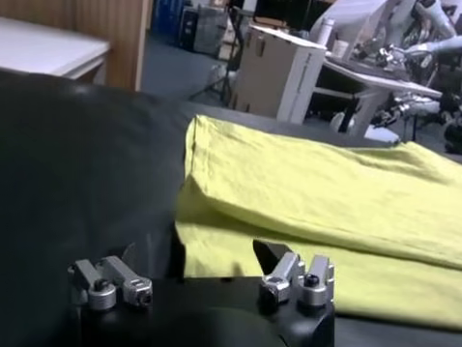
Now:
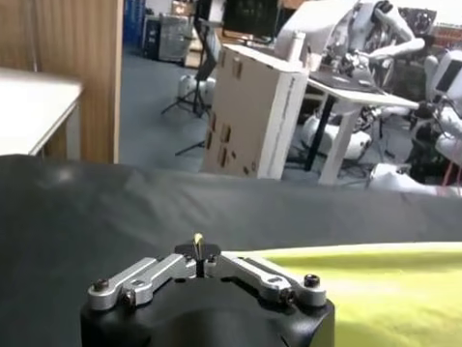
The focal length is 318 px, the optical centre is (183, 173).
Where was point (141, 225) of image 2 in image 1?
[136, 124]
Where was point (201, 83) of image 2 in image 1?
[231, 73]
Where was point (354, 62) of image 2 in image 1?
[388, 57]
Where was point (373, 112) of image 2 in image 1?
[401, 107]
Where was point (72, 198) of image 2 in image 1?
[83, 102]
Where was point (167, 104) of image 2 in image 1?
[196, 90]
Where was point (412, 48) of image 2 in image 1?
[452, 45]
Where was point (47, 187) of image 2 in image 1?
[65, 94]
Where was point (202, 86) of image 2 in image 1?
[231, 75]
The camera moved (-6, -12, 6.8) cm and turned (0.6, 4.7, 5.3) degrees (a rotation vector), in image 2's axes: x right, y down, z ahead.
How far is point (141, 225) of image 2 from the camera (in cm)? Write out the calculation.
In image 1: (136, 124)
Lens distortion: small
Corrected for the turn = (136, 124) rotated by (-0.6, -4.7, -5.3) degrees = (105, 132)
Shift in y = 132 − 225 = -93 px
Pixels from centre = 132 − 173 = -41 px
Depth = (focal length × move down − pixels from centre × move ahead) / shift = (318 × (-12) − (-41) × 6.8) / (-93) = (-3816 − (-278.8)) / (-93) = -3537.2 / (-93) = 38.0 cm
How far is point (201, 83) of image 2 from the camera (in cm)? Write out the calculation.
In image 1: (231, 73)
Lens distortion: small
Corrected for the turn = (231, 73) rotated by (-0.6, -4.7, -5.3) degrees = (195, 75)
Shift in y = 75 − 83 = -8 px, too small to triangulate
Depth ≈ 366.2 cm
